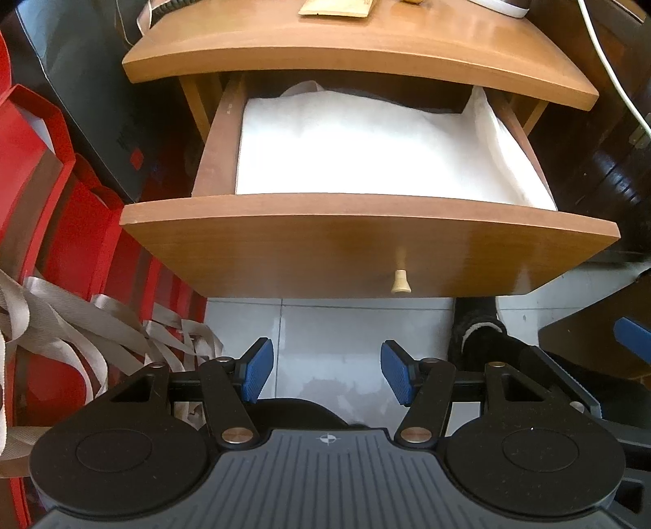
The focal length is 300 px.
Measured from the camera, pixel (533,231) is 6.4 inches away.
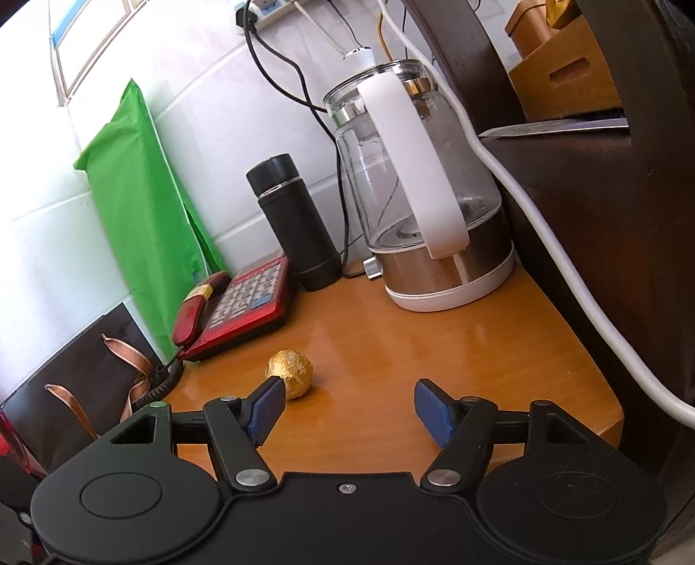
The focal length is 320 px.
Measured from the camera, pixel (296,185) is 16.5 inches away.
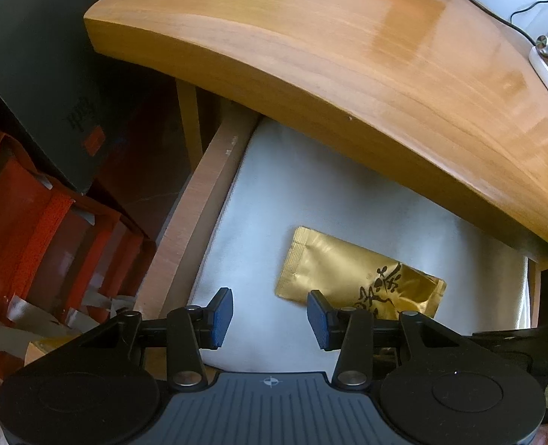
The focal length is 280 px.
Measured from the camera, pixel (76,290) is 11.1 inches away.
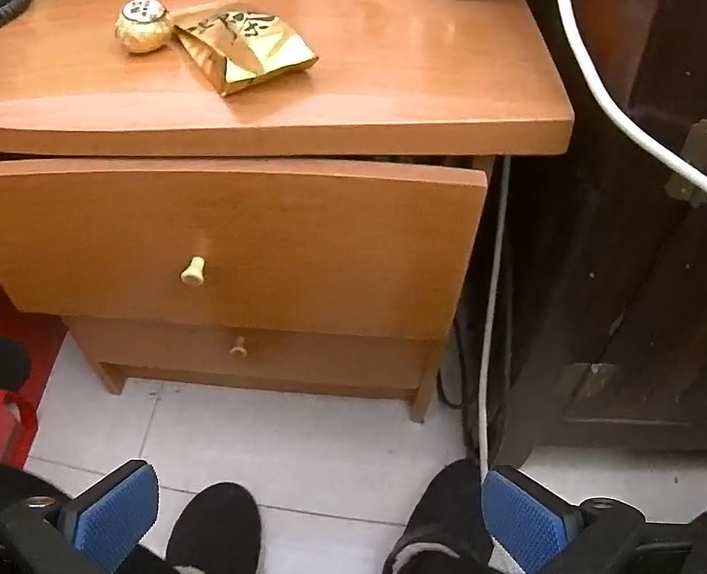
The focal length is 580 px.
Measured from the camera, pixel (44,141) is 12.8 inches away.
